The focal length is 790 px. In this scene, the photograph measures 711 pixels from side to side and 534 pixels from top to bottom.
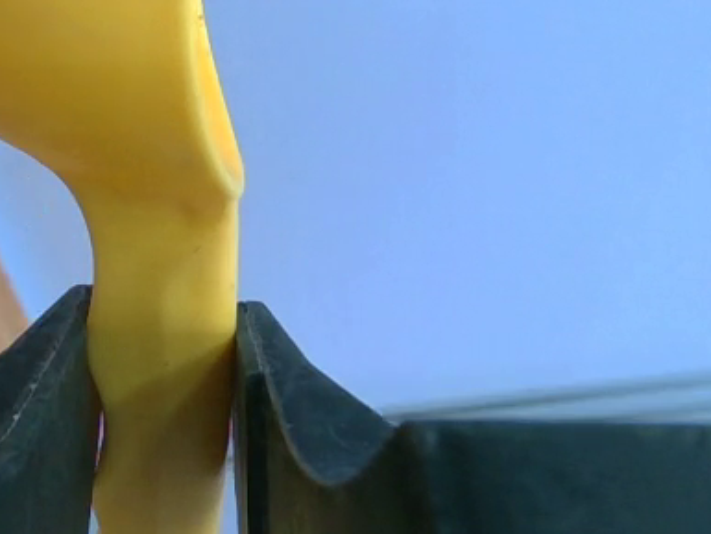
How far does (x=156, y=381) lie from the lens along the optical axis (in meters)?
0.12

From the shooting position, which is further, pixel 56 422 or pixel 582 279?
pixel 582 279

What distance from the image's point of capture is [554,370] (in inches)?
27.56

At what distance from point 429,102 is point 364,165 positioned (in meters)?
0.07

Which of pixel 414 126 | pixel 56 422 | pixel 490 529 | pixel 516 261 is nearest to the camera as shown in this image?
pixel 490 529

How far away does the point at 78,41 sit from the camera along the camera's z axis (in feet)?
0.26

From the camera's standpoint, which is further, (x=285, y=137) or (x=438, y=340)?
(x=438, y=340)

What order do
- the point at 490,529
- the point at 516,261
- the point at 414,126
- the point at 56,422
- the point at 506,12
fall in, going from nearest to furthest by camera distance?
1. the point at 490,529
2. the point at 56,422
3. the point at 506,12
4. the point at 414,126
5. the point at 516,261

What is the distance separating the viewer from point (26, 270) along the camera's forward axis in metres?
0.63

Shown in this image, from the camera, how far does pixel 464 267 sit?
25.45 inches

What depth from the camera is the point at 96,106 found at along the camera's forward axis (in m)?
0.08

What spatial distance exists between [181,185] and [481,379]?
2.069 feet

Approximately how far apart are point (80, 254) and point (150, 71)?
1.909 feet

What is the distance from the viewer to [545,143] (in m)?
0.59

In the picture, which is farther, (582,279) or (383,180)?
(582,279)

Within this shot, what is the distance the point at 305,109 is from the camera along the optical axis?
0.57m

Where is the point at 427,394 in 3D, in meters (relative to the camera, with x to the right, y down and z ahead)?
(0.057, 0.108, 0.714)

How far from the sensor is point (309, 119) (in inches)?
22.67

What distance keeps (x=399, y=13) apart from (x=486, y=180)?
14.1 cm

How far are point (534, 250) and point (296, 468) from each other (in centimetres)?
58.7

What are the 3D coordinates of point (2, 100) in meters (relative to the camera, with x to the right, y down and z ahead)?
(-0.039, -0.018, 0.082)

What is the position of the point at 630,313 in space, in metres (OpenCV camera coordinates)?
(0.207, 0.034, 0.669)

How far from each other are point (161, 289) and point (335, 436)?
1.52 inches
